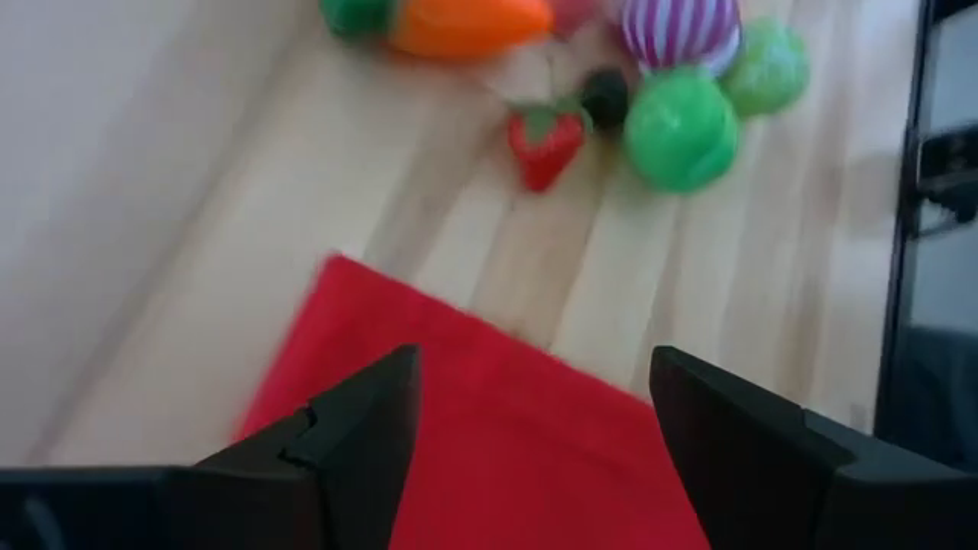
How far forward is the red strawberry at pixel (547, 127), measured from the fingertips along where the gripper points?
A. 9.6 cm B. 14.6 cm
B. 14.6 cm
What distance is the red cloth at pixel (541, 474) from the robot's fingertips?
A. 12.4 cm B. 7.5 cm
A. 12.4 cm
The red strawberry at pixel (547, 127): left or right of the hand?
A. left B. right
B. right
